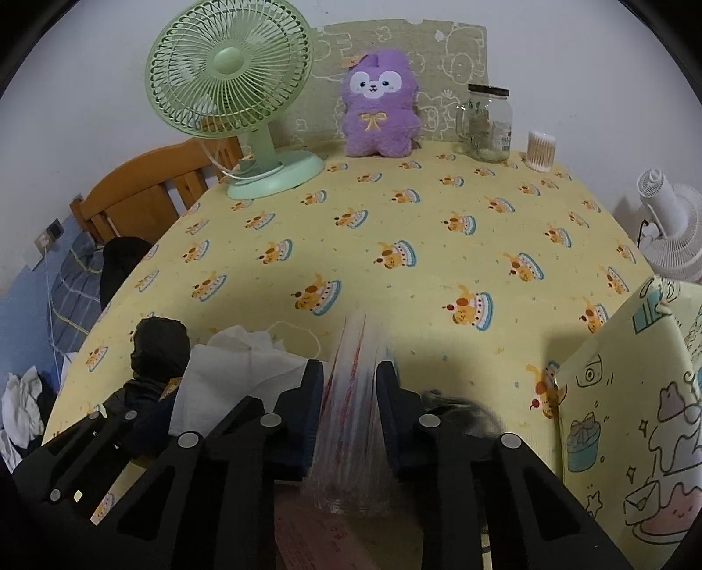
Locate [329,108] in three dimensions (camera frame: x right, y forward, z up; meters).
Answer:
(-0.041, 0.460, 0.406)

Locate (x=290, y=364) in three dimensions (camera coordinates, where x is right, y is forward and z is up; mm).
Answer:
(-32, 142, -34)

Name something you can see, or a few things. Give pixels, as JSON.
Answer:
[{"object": "grey pouch", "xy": [465, 415]}, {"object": "clear red-printed plastic bag", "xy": [351, 421]}]

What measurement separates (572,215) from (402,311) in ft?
0.962

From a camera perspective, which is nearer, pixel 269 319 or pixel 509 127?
pixel 269 319

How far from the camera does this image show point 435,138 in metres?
0.474

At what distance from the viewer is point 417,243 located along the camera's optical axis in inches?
9.58

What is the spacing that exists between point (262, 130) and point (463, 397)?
1.444 feet

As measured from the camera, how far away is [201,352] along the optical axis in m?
0.123

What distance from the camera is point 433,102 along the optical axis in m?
0.415

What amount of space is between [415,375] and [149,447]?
0.498 feet

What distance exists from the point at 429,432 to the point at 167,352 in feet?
0.580

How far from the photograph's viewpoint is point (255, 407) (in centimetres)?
10.8

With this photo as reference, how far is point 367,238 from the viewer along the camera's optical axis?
25.8 cm

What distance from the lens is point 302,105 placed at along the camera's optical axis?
46.1cm

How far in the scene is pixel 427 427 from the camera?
2.92 inches

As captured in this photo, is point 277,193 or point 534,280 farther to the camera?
point 277,193

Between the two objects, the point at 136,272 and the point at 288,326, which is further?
the point at 136,272
